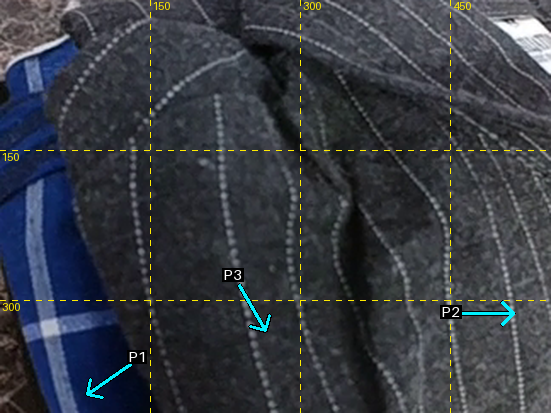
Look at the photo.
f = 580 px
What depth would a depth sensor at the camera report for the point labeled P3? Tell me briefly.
It's about 0.077 m away.

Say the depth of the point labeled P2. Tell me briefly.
That's 0.098 m.

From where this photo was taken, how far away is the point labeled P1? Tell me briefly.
Depth: 0.085 m.

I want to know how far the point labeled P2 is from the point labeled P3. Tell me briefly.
Close to 0.049 m.

